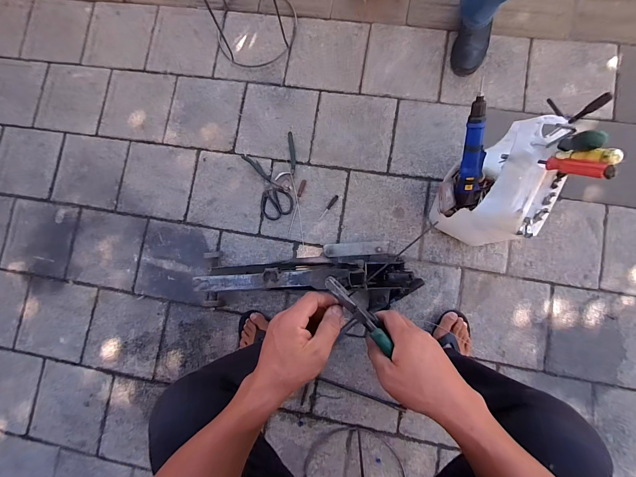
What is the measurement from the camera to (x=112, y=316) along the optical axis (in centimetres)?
92.1

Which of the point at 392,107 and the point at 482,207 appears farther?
the point at 392,107

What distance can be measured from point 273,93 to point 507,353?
1.054 meters

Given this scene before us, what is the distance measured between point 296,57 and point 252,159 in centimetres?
37.1

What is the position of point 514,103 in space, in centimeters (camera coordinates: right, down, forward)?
(60.0, -41.2, 89.7)

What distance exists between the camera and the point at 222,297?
0.897 m

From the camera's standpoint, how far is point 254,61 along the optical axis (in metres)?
0.981

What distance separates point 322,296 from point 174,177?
78.5cm

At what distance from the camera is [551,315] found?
0.827 metres

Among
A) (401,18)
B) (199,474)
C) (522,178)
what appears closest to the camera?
(199,474)

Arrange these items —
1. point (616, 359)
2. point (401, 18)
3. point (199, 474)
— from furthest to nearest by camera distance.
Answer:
point (401, 18)
point (616, 359)
point (199, 474)

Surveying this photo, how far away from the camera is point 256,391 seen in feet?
1.141

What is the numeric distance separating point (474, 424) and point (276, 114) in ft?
3.039

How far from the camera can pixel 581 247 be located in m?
0.836

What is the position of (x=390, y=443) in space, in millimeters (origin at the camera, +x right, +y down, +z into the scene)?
(204, 578, 830)

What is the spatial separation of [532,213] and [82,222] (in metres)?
1.264

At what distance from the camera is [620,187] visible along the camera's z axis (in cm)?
82.9

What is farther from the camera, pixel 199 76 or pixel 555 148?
pixel 199 76

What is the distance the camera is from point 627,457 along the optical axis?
2.548ft

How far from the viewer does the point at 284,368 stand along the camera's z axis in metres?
0.347

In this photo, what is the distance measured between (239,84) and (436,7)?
0.676 metres

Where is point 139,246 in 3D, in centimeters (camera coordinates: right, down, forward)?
(-56.9, 2.6, 94.0)

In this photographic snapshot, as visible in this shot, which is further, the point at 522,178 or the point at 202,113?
the point at 202,113
